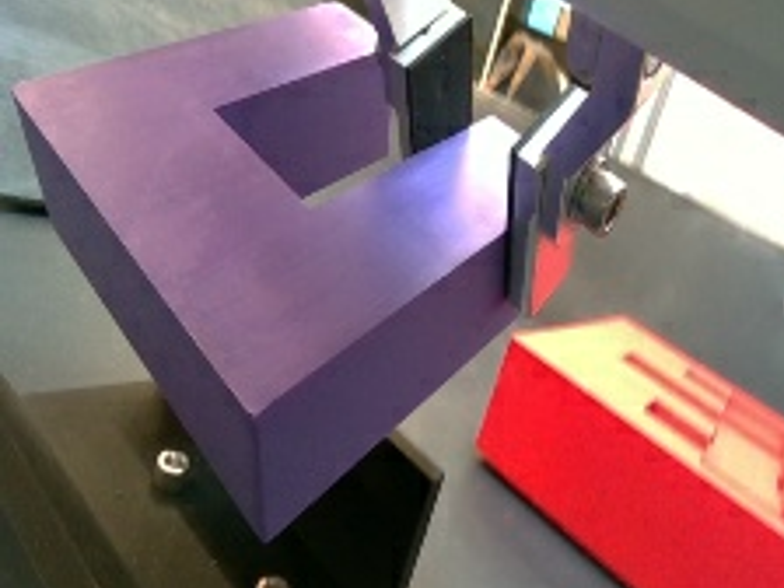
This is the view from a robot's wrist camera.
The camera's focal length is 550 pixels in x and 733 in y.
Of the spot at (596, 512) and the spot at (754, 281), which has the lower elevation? The spot at (596, 512) is lower.
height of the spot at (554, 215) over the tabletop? Its height is 4.2 inches.
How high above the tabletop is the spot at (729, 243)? It's 5.3 inches up.
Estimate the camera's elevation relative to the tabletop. The camera is at 4.3 inches.
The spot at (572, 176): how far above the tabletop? Its height is 4.5 inches.
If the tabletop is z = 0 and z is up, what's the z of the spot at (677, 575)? It's 0.8 inches up.
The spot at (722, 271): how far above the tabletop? Its height is 4.6 inches.
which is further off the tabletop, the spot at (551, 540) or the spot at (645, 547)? The spot at (645, 547) is higher.
